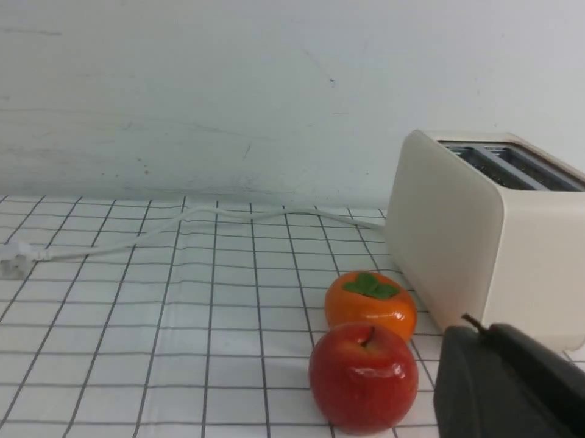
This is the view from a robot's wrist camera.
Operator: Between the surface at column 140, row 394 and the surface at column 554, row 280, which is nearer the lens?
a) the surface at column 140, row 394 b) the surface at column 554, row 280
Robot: a
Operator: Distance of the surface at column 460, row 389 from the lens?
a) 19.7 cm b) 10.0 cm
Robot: b
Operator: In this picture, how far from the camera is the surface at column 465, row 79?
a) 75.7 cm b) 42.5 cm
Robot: a
